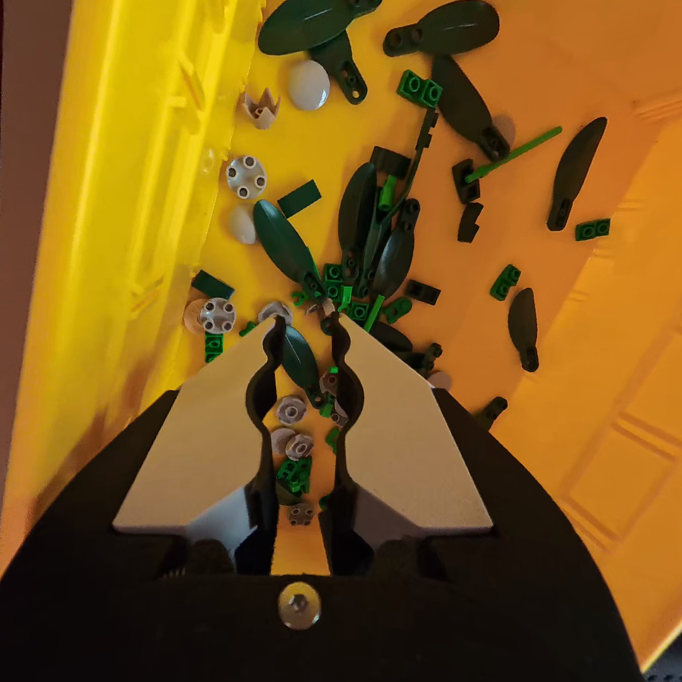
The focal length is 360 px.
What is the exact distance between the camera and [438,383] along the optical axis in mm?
199

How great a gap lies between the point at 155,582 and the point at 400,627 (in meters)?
0.035

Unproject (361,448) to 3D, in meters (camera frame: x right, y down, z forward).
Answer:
(0.004, 0.024, 0.078)

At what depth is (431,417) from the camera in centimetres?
8.8

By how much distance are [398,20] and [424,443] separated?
0.155 m

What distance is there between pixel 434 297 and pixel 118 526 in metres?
0.155

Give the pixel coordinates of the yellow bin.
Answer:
[139, 153]

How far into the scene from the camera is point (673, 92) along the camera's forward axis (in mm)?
168

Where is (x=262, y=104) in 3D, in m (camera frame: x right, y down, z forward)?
(-0.030, -0.087, 0.136)

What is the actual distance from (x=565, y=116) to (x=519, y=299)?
8.1 centimetres

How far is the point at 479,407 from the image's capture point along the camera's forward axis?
0.704 ft

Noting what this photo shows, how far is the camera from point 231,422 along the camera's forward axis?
83 millimetres

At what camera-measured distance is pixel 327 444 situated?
19.6 centimetres

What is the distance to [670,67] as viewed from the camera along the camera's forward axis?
6.17 inches

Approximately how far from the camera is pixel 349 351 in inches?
4.35

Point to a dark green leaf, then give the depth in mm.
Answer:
(299, 357), 171 mm

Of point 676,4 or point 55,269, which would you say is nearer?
point 55,269

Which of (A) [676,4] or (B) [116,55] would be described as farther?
(A) [676,4]
